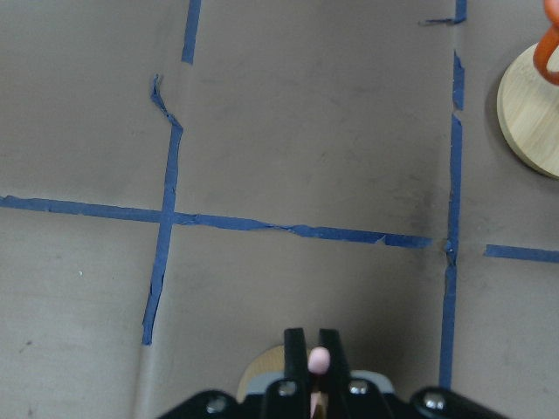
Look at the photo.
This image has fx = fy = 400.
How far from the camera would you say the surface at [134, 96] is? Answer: 13.5in.
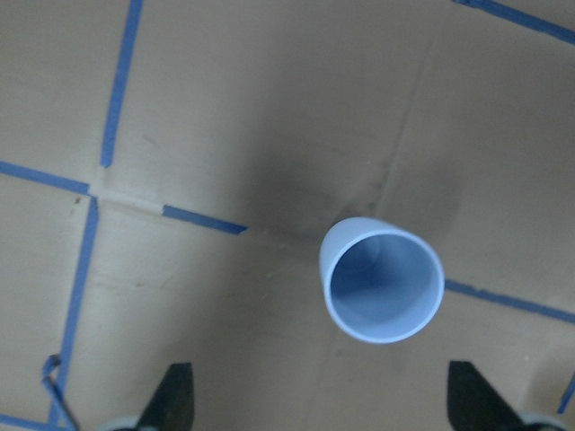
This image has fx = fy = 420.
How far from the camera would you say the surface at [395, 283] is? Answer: 12.9in.
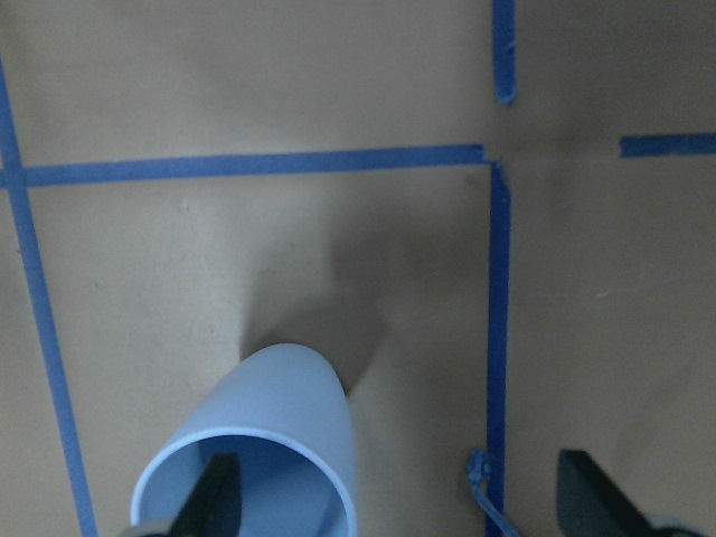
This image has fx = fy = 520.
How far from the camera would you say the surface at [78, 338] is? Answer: 10.8in.
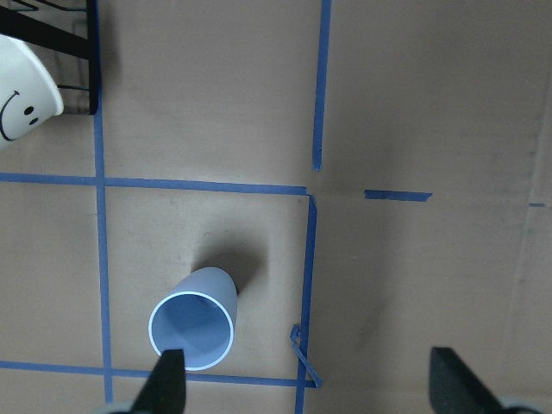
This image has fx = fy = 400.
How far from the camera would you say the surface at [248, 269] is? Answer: 18.1in.
